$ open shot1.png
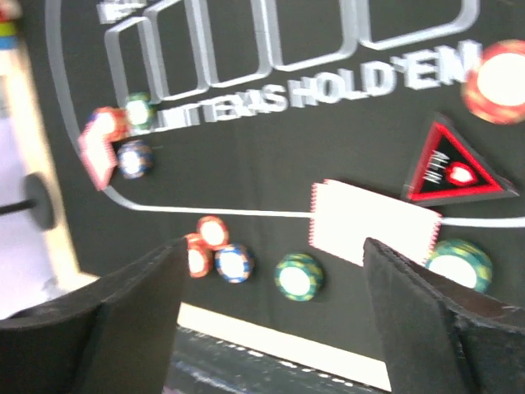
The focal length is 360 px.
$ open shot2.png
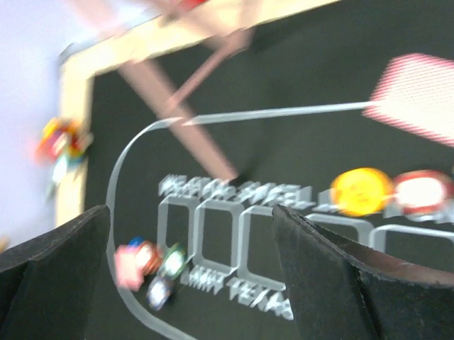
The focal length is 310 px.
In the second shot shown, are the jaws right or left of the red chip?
Left
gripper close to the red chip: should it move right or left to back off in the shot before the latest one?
Left
